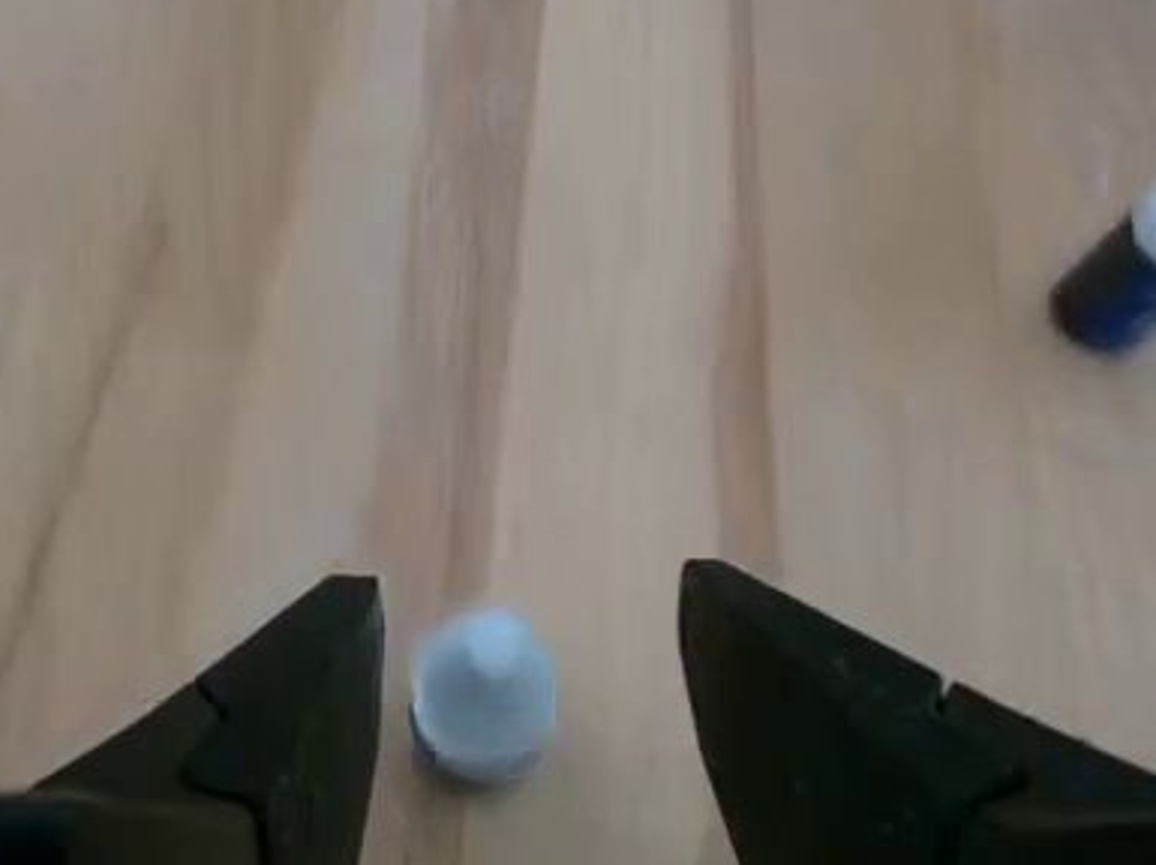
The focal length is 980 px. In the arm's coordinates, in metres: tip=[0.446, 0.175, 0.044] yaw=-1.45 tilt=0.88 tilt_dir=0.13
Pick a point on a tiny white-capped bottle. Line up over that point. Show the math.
Tiny white-capped bottle: pixel (481, 695)
Going straight down, the gripper lands at: (529, 612)
Offset right in the picture ~ -0.005 m
Offset up in the picture ~ -0.009 m
Picture right, in the arm's axes = (cos(yaw), sin(yaw)) = (cos(-1.45), sin(-1.45)) = (0.121, -0.993)
Picture up, in the arm's axes = (-sin(yaw), cos(yaw)) = (0.993, 0.121)
Move = offset right * picture right + offset up * picture up = -0.005 * (0.121, -0.993) + (-0.009) * (0.993, 0.121) = (-0.010, 0.004) m
New position = tip + move = (0.446, 0.175) + (-0.010, 0.004) = (0.436, 0.179) m
Distance to move = sqrt((-0.010)**2 + 0.004**2) = 0.011 m
Already lined up (within 0.02 m)? 0.011 < 0.02, so yes
